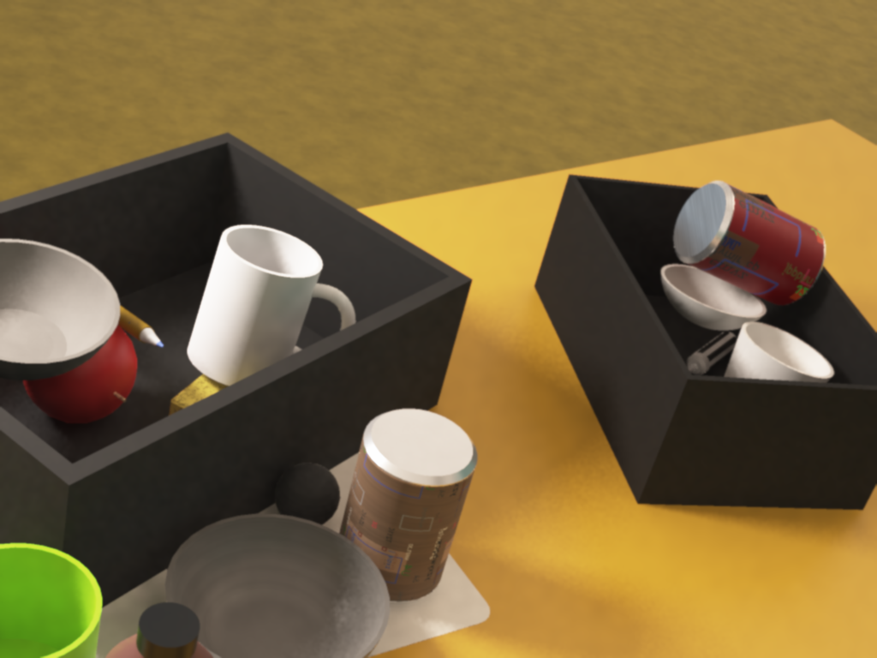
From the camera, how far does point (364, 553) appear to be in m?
0.871

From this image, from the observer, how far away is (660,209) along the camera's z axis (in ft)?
4.107

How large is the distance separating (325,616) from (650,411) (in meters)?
0.308

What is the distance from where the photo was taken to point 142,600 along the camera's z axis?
33.51 inches

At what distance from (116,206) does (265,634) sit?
1.232 ft

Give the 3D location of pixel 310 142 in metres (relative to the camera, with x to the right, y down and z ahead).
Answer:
(-0.268, -0.390, 2.861)

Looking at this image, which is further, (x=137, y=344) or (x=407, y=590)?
(x=137, y=344)

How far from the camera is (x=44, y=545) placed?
2.571ft

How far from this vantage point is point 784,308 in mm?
1224

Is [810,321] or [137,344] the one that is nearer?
[137,344]

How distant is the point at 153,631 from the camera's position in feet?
2.200

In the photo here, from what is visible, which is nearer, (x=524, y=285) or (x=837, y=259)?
(x=524, y=285)

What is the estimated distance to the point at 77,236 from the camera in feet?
3.383

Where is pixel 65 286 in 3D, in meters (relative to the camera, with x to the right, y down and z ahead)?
(-0.255, -0.029, 0.937)

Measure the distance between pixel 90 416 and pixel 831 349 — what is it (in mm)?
608

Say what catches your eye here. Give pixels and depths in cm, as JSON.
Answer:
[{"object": "screwdriver", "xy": [712, 353], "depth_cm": 120.7}, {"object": "can", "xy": [408, 498], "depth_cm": 84.3}]

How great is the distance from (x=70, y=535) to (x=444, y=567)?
0.272 m

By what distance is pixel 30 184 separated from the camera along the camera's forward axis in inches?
97.37
